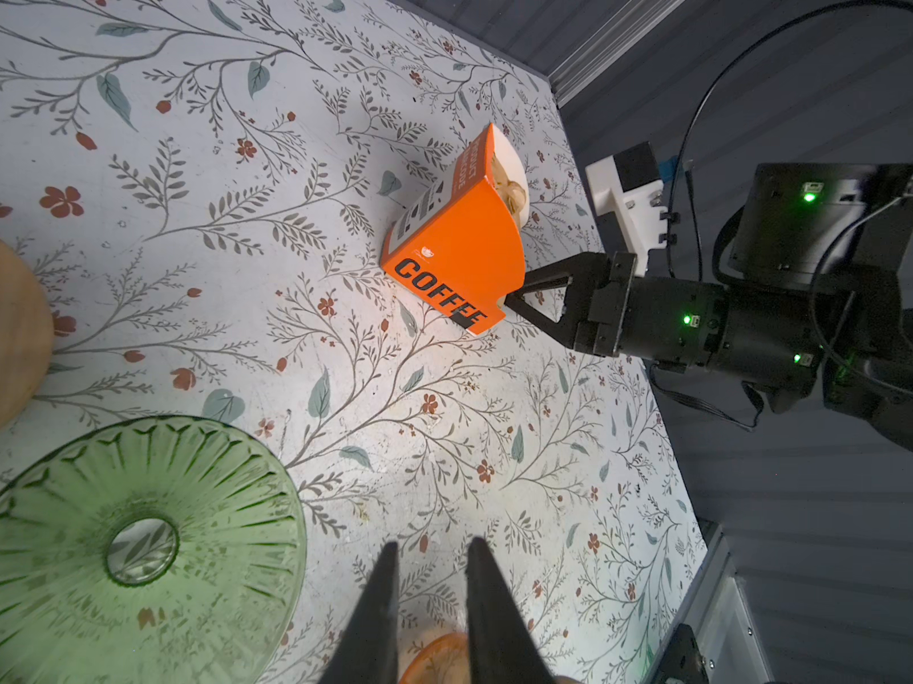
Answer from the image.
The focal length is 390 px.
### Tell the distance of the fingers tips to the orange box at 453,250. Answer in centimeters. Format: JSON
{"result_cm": 21.4}

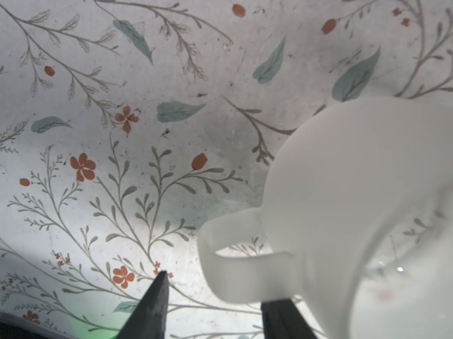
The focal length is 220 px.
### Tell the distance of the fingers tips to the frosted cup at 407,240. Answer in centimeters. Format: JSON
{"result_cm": 11.5}

